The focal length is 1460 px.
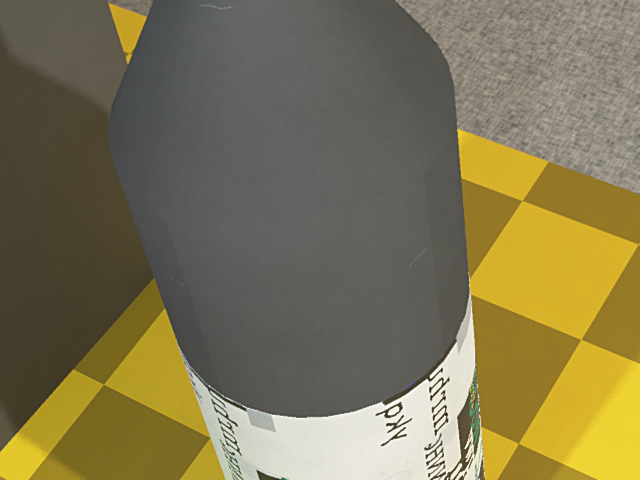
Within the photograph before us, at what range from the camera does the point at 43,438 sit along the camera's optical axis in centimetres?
59.3

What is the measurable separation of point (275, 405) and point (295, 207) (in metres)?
0.081

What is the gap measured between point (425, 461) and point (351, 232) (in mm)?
118

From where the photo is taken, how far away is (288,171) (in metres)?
0.334

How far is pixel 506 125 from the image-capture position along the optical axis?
179.6 cm

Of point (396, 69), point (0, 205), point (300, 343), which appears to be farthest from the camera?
point (0, 205)

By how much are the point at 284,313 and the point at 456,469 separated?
0.120m

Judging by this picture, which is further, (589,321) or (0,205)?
(589,321)

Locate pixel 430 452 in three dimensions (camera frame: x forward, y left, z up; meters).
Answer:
(0.436, -0.033, -0.063)

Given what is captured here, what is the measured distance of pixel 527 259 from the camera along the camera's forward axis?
61.9cm

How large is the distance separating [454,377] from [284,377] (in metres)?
0.061

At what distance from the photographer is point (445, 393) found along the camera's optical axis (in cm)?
42.2

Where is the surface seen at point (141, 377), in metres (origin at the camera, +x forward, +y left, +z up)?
(0.606, 0.074, -0.057)

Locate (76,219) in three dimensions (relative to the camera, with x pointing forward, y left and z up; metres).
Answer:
(0.574, 0.095, 0.008)

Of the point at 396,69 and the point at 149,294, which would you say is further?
the point at 149,294

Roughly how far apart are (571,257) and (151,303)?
180 mm

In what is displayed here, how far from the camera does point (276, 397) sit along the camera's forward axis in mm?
395

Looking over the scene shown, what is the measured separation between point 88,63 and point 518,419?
0.702 feet

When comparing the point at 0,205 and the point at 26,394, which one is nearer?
the point at 0,205

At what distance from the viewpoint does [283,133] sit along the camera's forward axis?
33.0 centimetres

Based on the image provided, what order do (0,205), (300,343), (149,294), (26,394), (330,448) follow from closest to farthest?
(300,343) → (330,448) → (0,205) → (26,394) → (149,294)

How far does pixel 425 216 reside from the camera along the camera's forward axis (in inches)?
14.15

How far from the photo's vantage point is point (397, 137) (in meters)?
0.342
